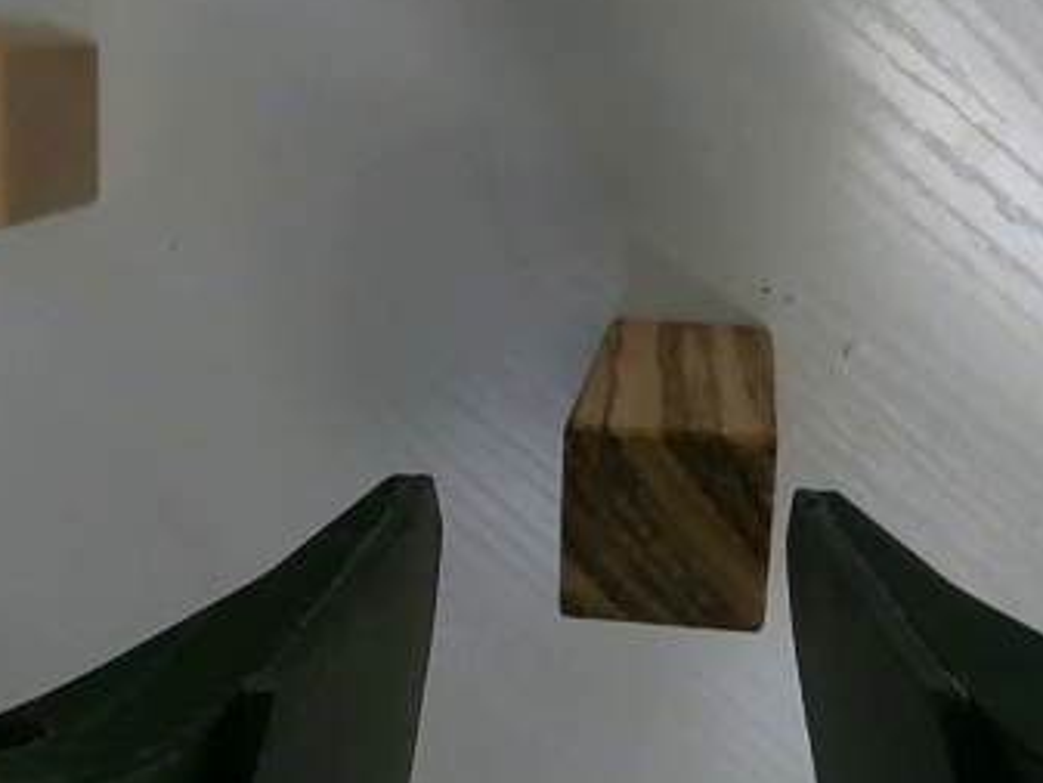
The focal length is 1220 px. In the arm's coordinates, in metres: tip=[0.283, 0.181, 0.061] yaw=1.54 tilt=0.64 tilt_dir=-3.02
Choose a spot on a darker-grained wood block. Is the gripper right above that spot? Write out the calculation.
Darker-grained wood block: at (670, 441)
Going straight down, the gripper lands at: (617, 471)
Error right in the image ≈ 0.007 m
Error up in the image ≈ 0.004 m
Image right, in the arm's axes = (cos(yaw), sin(yaw)) = (cos(1.54), sin(1.54)) = (0.031, 1.000)
Image up, in the arm's axes = (-sin(yaw), cos(yaw)) = (-1.000, 0.031)
Move = error right × image right + error up × image up = 0.007 × (0.031, 1.000) + 0.004 × (-1.000, 0.031) = (-0.004, 0.007) m
Target = tip + move = (0.283, 0.181) + (-0.004, 0.007) = (0.279, 0.188) m
Length of the move = √((-0.004)² + 0.007²) = 0.008 m
Lined up (within 0.02 m)? 0.008 < 0.02, so yes
